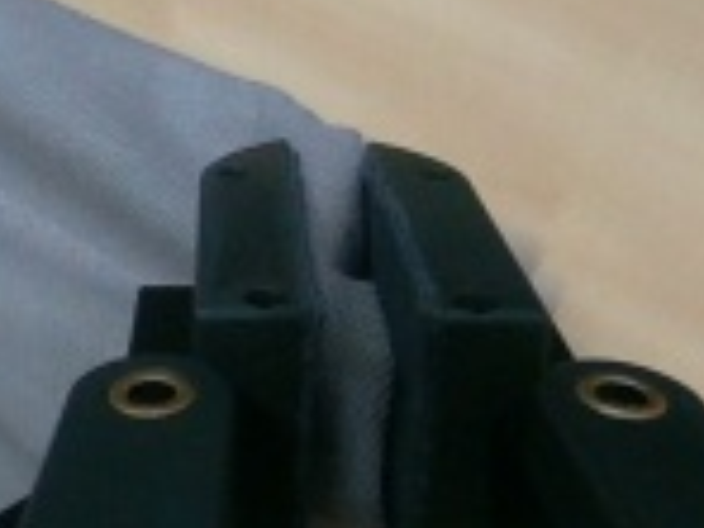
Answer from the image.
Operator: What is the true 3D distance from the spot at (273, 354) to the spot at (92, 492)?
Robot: around 1.8 centimetres
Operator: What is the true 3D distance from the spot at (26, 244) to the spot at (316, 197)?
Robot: around 2.8 centimetres
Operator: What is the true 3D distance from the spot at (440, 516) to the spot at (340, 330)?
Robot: around 1.7 centimetres
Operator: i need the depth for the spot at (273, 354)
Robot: around 7.5 centimetres
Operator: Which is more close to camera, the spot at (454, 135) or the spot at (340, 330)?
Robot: the spot at (340, 330)
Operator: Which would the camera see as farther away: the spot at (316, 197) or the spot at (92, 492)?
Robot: the spot at (316, 197)
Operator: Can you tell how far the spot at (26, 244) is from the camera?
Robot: around 9.6 centimetres
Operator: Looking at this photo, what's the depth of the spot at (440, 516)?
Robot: around 8.1 centimetres
